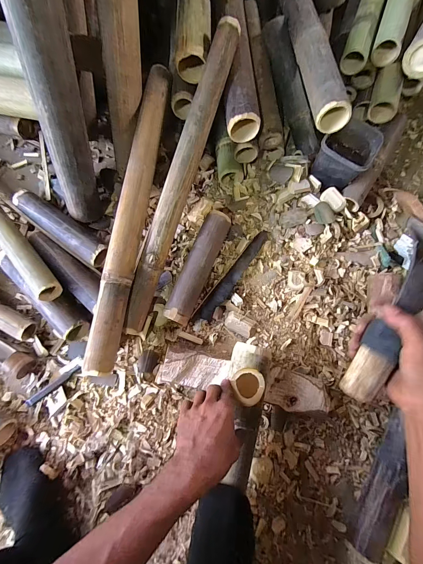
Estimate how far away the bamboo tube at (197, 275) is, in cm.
59.0
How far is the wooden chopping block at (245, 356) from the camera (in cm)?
54.3
